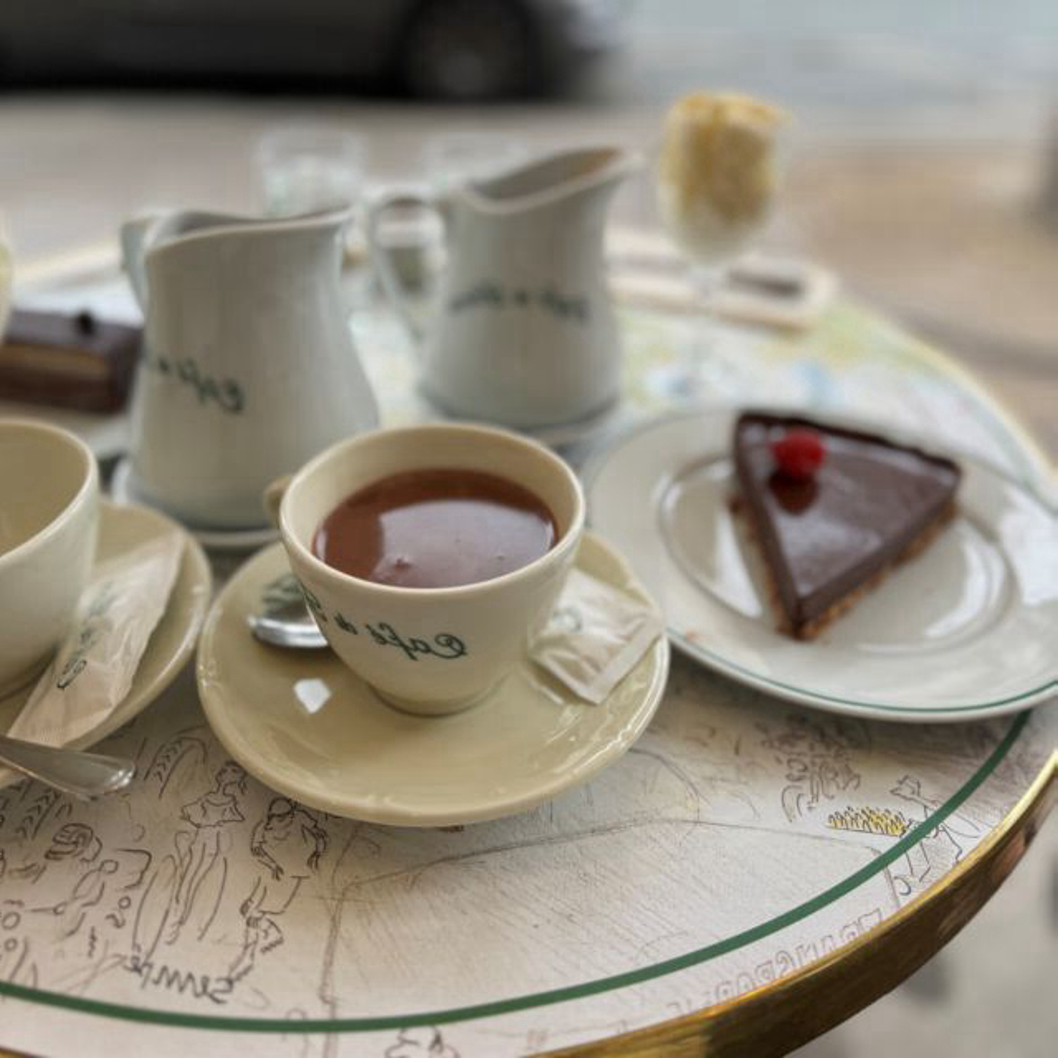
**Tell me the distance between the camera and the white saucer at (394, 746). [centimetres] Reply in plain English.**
Roughly 52.4cm from the viewpoint.

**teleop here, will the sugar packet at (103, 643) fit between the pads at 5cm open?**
yes

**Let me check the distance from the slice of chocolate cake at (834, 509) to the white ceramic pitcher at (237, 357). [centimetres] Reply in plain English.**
That's roughly 24.2cm.

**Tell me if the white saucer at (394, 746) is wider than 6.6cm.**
yes

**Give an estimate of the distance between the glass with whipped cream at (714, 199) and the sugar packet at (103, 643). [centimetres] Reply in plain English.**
It's about 36.0cm.

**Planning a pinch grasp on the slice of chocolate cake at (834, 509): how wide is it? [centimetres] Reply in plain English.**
Probably around 8.4cm.

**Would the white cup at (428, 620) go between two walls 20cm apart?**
yes

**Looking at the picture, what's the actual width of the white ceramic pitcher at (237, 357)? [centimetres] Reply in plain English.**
Probably around 11.4cm.

